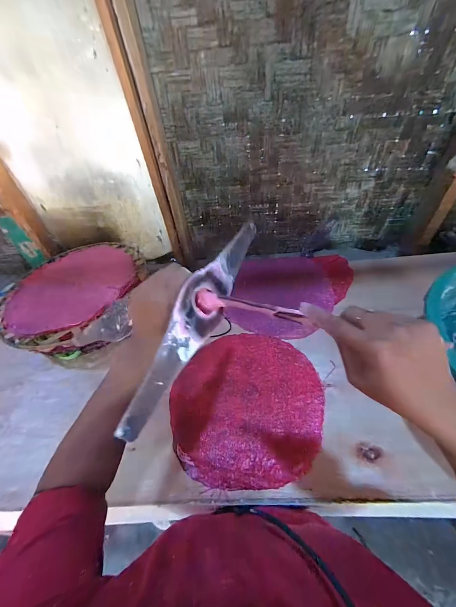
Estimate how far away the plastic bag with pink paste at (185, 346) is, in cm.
32.4
